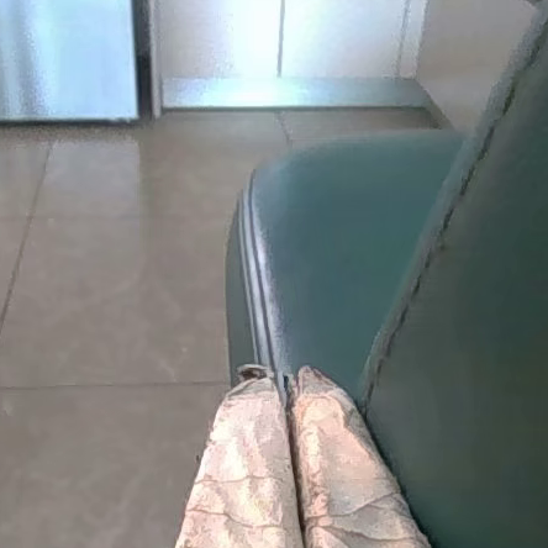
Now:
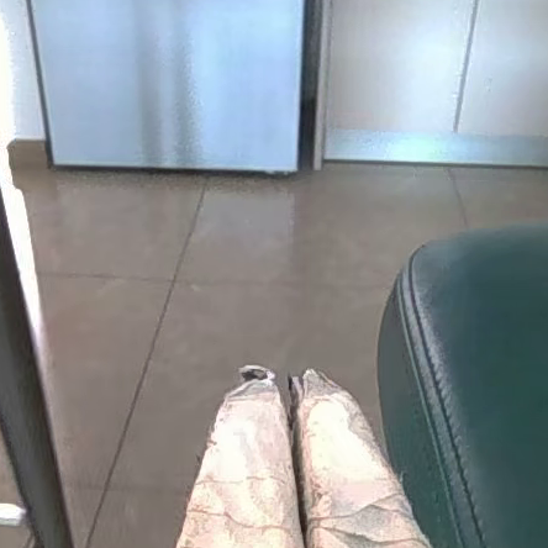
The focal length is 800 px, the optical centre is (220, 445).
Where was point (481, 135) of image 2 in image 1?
[303, 79]
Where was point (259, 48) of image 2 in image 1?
[93, 1]
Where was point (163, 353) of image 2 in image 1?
[25, 280]
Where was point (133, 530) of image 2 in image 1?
[11, 423]
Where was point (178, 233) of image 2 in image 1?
[30, 178]
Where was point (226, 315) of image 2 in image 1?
[82, 245]
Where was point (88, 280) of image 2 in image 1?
out of view
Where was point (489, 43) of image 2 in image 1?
out of view
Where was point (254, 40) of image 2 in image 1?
out of view
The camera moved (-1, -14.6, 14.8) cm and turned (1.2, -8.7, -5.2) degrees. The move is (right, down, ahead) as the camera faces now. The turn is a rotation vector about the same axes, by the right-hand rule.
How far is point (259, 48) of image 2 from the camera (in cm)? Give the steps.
In image 1: (93, 1)
Lens distortion: too large to triangulate
Depth by eye ≈ 189.9 cm
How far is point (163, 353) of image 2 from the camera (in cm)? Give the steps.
In image 1: (25, 280)
Lens distortion: small
Corrected for the turn = (25, 280) rotated by (-1.2, 8.7, 5.2) degrees = (165, 290)
Shift in y = 290 − 353 = -63 px
Pixels from centre = 290 − 445 = -155 px
Depth = (focal length × move down − pixels from centre × move ahead) / shift = (800 × (-14.6) − (-155) × 14.8) / (-63) = (-11680 − (-2294)) / (-63) = -9386 / (-63) = 149.0 cm
